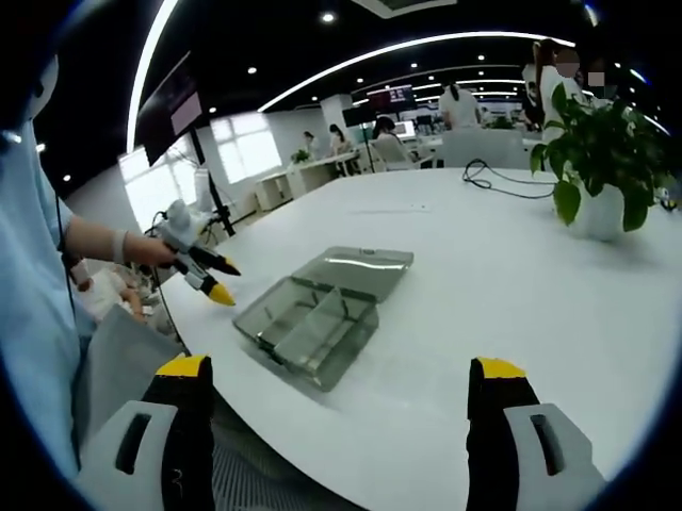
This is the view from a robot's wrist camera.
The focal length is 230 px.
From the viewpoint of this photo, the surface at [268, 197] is 455.8 cm away.
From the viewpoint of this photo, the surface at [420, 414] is 15.7 cm away.
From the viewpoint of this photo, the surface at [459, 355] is 19.6 cm away.
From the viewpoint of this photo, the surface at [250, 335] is 24.1 cm away.
